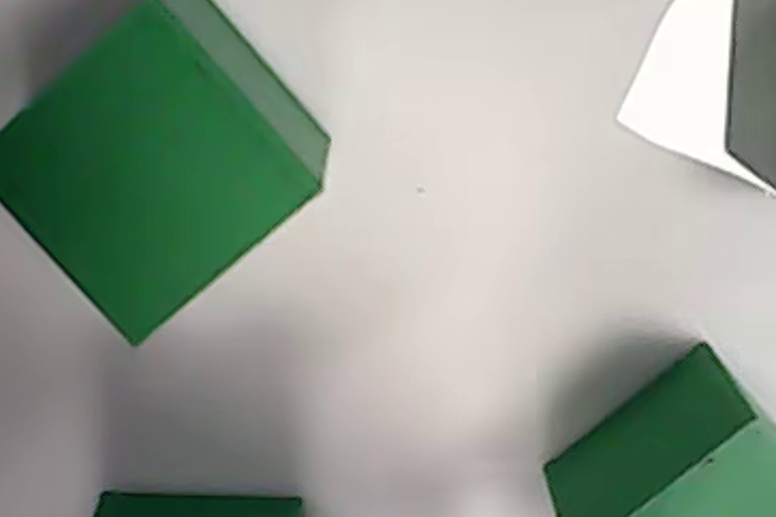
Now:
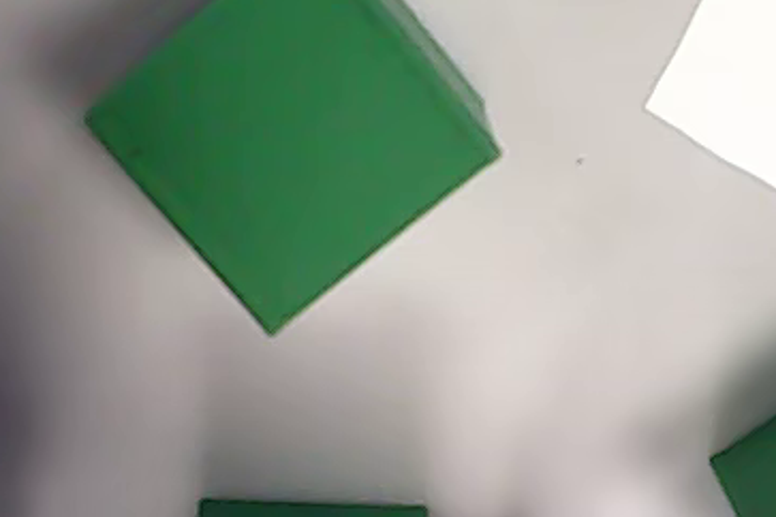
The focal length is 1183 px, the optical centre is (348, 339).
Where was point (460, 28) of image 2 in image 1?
[302, 73]
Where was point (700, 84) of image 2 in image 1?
[524, 114]
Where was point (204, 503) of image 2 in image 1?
[104, 494]
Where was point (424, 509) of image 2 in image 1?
[299, 500]
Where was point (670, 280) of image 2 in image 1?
[503, 293]
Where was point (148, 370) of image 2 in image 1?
[45, 379]
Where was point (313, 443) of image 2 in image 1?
[189, 441]
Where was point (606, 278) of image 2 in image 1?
[443, 292]
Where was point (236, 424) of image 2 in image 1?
[121, 425]
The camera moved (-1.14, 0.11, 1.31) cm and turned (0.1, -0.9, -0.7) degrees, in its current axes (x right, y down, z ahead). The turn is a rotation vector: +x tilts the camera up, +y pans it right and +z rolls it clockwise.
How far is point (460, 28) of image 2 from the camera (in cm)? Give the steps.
In image 1: (302, 73)
Lens distortion: too large to triangulate
Depth by eye ≈ 9.2 cm
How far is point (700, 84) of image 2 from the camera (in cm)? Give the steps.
In image 1: (524, 114)
Lens distortion: too large to triangulate
Depth by eye ≈ 9.3 cm
